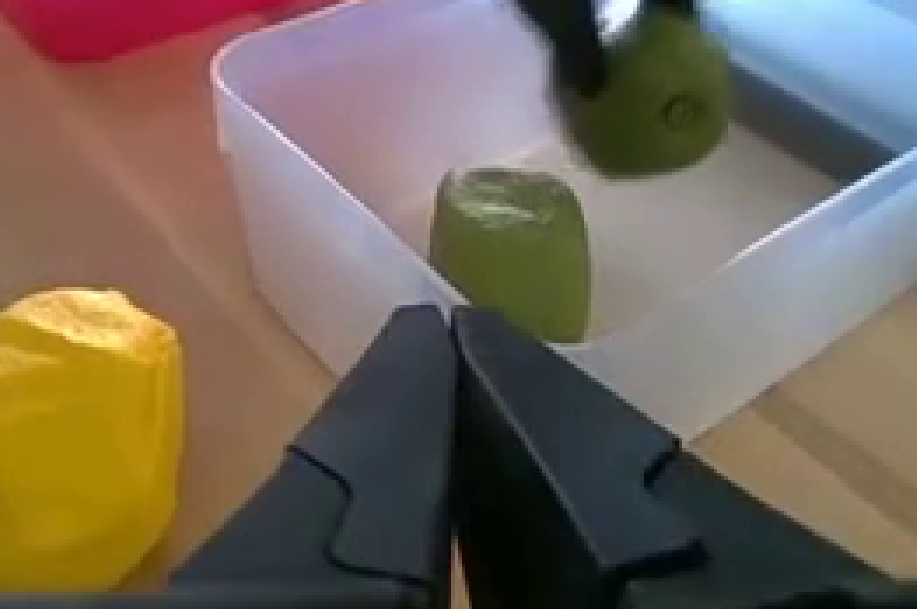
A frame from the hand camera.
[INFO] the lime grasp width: 44 mm
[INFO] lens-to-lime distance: 282 mm
